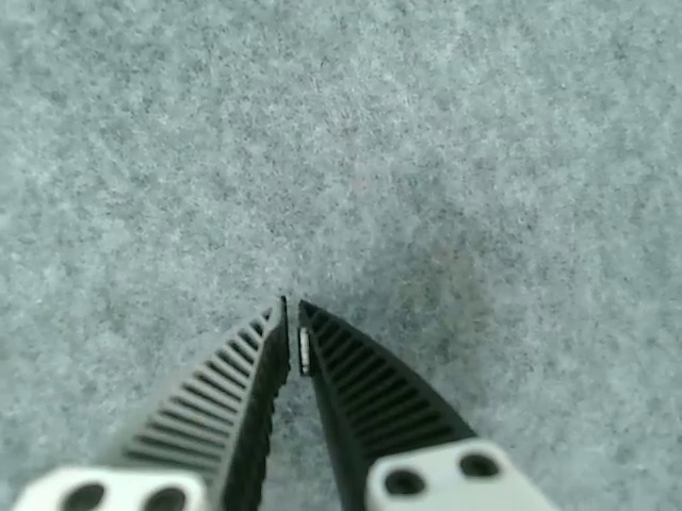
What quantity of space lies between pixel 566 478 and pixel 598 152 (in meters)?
0.111

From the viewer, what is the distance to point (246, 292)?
142mm

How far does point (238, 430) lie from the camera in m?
0.087

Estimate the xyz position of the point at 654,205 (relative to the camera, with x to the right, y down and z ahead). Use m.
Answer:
(0.113, -0.020, 0.172)

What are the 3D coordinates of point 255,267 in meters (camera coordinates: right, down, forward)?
(-0.025, 0.002, 0.143)

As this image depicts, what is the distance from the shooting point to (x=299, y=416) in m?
0.141

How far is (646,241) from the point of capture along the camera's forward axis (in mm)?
171

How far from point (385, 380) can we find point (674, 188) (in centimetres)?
14.4

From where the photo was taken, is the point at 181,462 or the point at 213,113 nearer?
the point at 181,462

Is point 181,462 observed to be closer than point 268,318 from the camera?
Yes

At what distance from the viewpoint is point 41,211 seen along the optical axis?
0.431 feet

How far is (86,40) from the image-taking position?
13.4 cm

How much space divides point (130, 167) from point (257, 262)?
44 mm

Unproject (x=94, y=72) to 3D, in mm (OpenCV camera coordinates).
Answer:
(-68, -53, 135)

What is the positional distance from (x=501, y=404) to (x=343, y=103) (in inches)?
4.30

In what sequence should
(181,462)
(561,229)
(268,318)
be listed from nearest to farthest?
(181,462)
(268,318)
(561,229)

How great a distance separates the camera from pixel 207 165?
0.141 m

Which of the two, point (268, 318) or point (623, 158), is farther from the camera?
point (623, 158)

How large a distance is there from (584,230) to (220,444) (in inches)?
5.50

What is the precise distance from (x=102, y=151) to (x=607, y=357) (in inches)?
6.83

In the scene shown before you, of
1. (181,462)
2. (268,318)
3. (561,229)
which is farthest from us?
(561,229)

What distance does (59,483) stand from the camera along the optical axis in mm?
70

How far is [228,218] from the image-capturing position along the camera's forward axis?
5.57 inches
